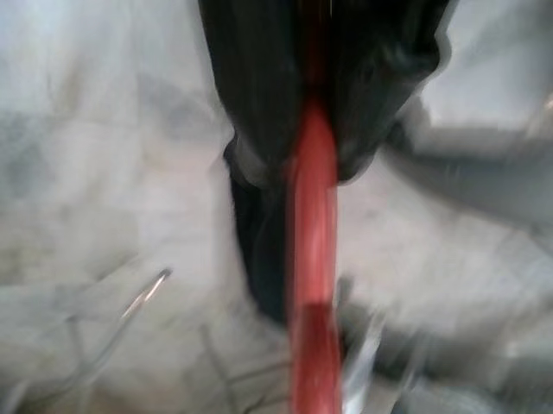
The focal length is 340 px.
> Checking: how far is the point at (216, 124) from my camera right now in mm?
865mm
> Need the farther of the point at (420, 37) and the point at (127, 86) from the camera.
The point at (127, 86)
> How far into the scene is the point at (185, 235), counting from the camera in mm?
1036mm
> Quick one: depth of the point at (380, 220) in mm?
1065mm
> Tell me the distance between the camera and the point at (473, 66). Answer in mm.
868mm
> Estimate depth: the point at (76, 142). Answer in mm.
865mm
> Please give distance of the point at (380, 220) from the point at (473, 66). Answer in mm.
477mm
